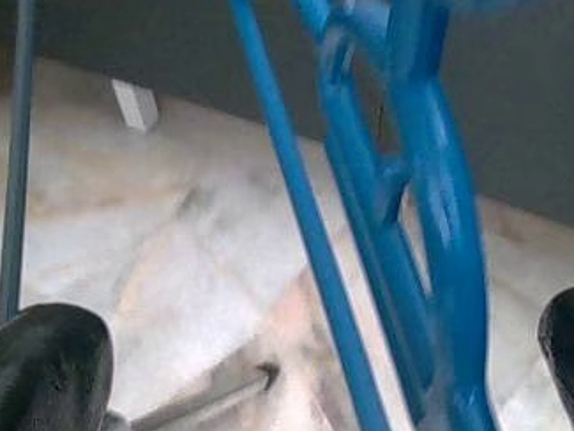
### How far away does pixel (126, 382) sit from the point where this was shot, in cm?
84.4

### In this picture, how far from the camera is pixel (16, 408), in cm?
6.9

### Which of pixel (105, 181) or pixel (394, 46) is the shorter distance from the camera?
pixel (394, 46)

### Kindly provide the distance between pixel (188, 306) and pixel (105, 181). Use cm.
23.8

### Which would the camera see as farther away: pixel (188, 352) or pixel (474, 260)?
pixel (188, 352)

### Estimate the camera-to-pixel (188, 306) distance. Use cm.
90.0

